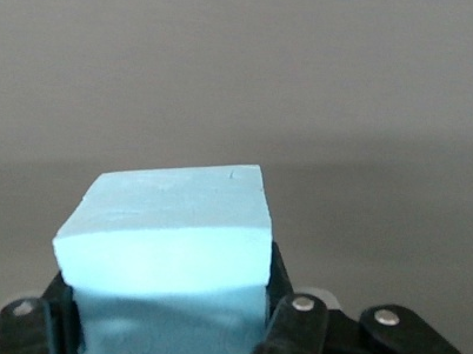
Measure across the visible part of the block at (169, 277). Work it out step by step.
Physical size ≈ 5.8 cm
Endpoints: (64, 277), (268, 277)
Size in pixels = 268 - 64 = 204 px
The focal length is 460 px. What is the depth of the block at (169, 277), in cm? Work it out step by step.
Depth = focal length × physical size / size in pixels = 460 × 5.8 / 204 = 13.1 cm
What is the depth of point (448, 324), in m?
0.378
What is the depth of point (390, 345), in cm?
9.8
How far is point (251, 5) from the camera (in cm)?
33.5
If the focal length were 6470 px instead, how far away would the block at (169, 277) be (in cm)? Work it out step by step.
Depth = focal length × physical size / size in pixels = 6470 × 5.8 / 204 = 184.0 cm
